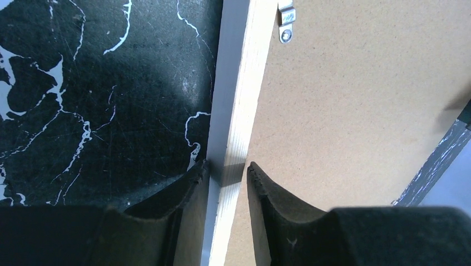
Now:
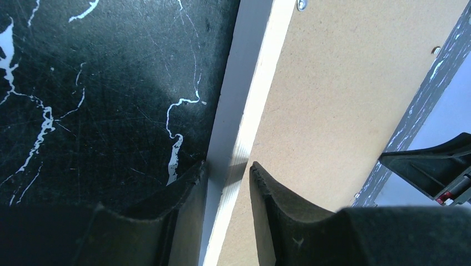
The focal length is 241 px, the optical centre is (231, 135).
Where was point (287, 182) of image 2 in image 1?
[306, 189]
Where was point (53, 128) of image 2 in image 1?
[91, 138]
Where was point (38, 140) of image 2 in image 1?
[79, 147]
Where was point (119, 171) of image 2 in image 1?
[144, 173]
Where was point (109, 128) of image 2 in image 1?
[135, 138]
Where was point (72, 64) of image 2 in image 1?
[106, 86]
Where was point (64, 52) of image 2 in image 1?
[100, 78]
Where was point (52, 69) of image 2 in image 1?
[90, 92]
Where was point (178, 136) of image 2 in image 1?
[196, 144]
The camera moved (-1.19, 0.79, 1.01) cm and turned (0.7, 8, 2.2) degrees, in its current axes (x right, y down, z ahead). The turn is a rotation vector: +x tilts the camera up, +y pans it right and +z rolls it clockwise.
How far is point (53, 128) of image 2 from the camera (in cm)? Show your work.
Same point in image 1: (91, 138)
Lens distortion: small
Without the rotation = (91, 138) rotated by (-0.7, -8, -2.2) degrees = (42, 148)
Parallax in y = 148 - 128 = 20 px
Pixels from centre = 148 - 135 = 13 px
Depth = (focal length * move down - pixels from centre * move ahead) / parallax = (241 * 0.79 - 13 * 1.01) / 20 = (190.39 - 13.13) / 20 = 177.26 / 20 = 8.9 cm
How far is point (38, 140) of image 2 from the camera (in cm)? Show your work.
Same point in image 1: (79, 147)
Lens distortion: small
Without the rotation = (79, 147) rotated by (-0.7, -8, -2.2) degrees = (28, 159)
Parallax in y = 159 - 140 = 19 px
Pixels from centre = 159 - 135 = 24 px
Depth = (focal length * move down - pixels from centre * move ahead) / parallax = (241 * 0.79 - 24 * 1.01) / 19 = (190.39 - 24.24) / 19 = 166.15 / 19 = 8.7 cm
